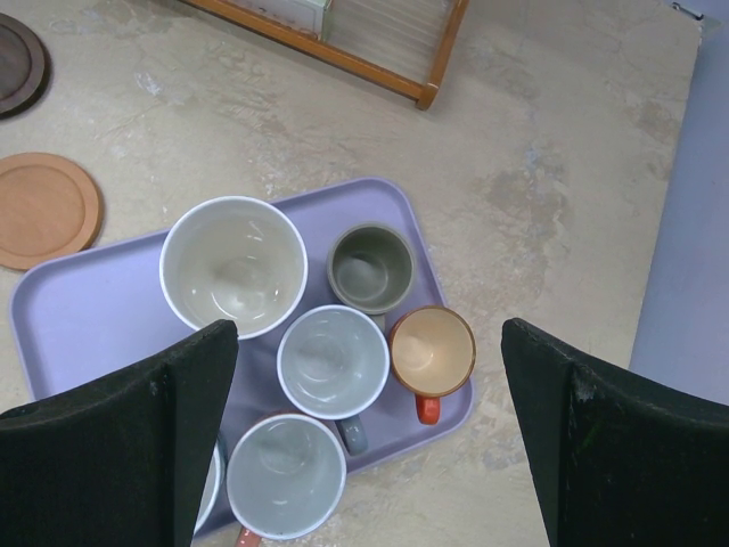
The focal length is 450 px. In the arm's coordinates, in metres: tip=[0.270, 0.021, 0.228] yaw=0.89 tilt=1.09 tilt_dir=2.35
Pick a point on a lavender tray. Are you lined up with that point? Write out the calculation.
Lavender tray: at (89, 312)
Going straight down, the gripper lands at: (320, 348)
Error right in the picture ~ -0.169 m
Error up in the picture ~ 0.026 m
Picture right, in the arm's axes = (cos(yaw), sin(yaw)) = (cos(0.89), sin(0.89)) = (0.629, 0.777)
Picture up, in the arm's axes = (-sin(yaw), cos(yaw)) = (-0.777, 0.629)
Move = error right * picture right + error up * picture up = -0.169 * (0.629, 0.777) + 0.026 * (-0.777, 0.629) = (-0.127, -0.115) m
New position = tip + move = (0.270, 0.021) + (-0.127, -0.115) = (0.143, -0.094) m
Distance to move = sqrt((-0.127)**2 + (-0.115)**2) = 0.171 m
Lined up (within 0.02 m)? 0.171 >= 0.02, so no
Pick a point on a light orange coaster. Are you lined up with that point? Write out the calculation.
Light orange coaster: at (51, 207)
Going straight down, the gripper lands at: (320, 348)
Error right in the picture ~ -0.201 m
Error up in the picture ~ 0.104 m
Picture right, in the arm's axes = (cos(yaw), sin(yaw)) = (cos(0.89), sin(0.89)) = (0.629, 0.777)
Picture up, in the arm's axes = (-sin(yaw), cos(yaw)) = (-0.777, 0.629)
Move = error right * picture right + error up * picture up = -0.201 * (0.629, 0.777) + 0.104 * (-0.777, 0.629) = (-0.207, -0.091) m
New position = tip + move = (0.270, 0.021) + (-0.207, -0.091) = (0.063, -0.070) m
Distance to move = sqrt((-0.207)**2 + (-0.091)**2) = 0.226 m
Lined up (within 0.02 m)? 0.226 >= 0.02, so no
